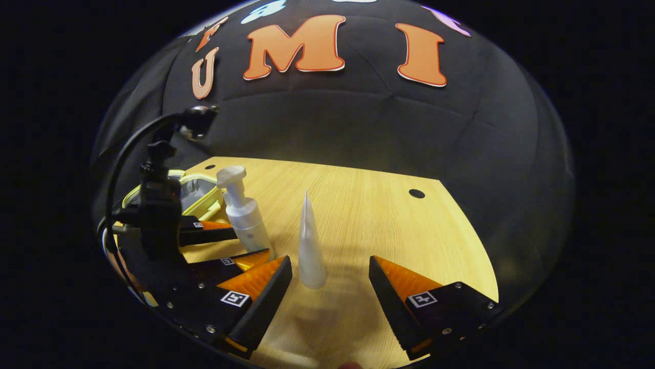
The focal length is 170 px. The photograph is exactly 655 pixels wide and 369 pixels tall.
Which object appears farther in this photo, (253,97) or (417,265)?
(253,97)

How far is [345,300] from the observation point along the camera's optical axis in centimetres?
19.4

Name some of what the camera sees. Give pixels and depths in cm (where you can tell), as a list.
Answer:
- tube (309,246)
- pump bottle (243,215): 18.0 cm
- suitcase (194,192): 40.7 cm

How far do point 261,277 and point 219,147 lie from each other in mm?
813

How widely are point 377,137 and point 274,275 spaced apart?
515 mm

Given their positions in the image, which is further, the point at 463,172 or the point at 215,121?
the point at 215,121

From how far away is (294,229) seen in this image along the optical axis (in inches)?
13.06

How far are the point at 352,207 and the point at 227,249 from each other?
311 millimetres

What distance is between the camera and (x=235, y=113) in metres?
0.520

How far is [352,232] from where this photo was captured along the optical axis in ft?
1.081

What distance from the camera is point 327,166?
0.611 metres

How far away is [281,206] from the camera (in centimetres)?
40.1

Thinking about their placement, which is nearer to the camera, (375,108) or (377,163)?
(375,108)

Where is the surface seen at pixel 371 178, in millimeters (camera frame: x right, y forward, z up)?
(144, 543, 46)

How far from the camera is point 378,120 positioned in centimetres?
45.5

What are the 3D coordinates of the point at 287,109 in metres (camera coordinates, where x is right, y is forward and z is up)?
(-0.144, 0.488, 0.310)

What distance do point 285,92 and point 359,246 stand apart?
1.805ft

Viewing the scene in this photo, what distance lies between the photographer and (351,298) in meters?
0.198
